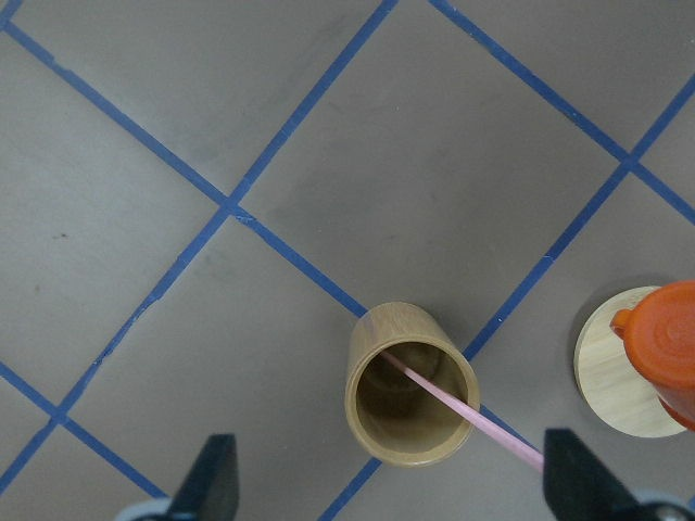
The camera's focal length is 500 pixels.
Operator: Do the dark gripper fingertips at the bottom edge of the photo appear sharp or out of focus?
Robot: Out of focus
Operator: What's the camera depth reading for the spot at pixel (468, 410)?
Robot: 29.8 cm
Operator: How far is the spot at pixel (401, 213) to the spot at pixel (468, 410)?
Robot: 17.9 cm
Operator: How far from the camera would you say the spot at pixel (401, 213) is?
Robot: 42.0 cm
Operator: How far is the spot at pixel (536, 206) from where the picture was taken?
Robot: 41.8 cm
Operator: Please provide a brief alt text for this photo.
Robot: A gripper's view of a tan container with a pink stick in it and an orange item nearby, on a grey surface marked with blue lines.
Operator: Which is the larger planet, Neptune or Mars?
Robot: Neptune
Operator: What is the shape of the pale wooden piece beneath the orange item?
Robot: It is a flat, round disc.
